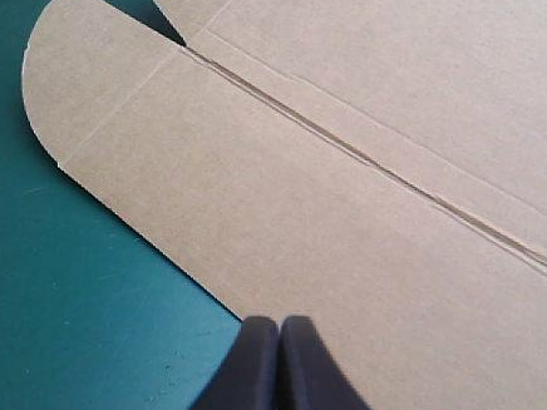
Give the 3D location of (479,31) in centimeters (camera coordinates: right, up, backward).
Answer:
(10.9, 9.2, -33.0)

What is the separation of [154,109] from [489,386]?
0.216m

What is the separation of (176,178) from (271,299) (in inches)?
3.31

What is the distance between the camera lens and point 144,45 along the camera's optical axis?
361 mm

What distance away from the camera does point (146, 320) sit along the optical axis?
0.281m

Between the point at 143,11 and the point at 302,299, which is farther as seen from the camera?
the point at 143,11

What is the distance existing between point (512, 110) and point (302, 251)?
0.125 m

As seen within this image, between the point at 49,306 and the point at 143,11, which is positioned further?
the point at 143,11

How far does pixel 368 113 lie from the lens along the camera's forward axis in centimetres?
31.9

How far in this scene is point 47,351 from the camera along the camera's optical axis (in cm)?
27.2

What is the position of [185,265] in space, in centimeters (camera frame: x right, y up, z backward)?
(-4.2, -2.9, -29.5)

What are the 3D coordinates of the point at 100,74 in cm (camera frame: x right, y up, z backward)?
(-9.9, 7.5, -35.7)

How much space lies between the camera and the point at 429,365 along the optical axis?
0.260 m

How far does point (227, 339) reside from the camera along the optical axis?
27.5 centimetres

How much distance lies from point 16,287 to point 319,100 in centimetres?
17.6

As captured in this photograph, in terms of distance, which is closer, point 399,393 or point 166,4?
point 399,393

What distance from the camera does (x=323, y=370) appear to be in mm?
96

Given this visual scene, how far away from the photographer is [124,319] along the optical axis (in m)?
0.281

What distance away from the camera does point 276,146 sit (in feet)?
1.042

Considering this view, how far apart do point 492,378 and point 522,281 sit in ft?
0.145

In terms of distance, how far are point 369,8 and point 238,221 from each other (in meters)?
0.146
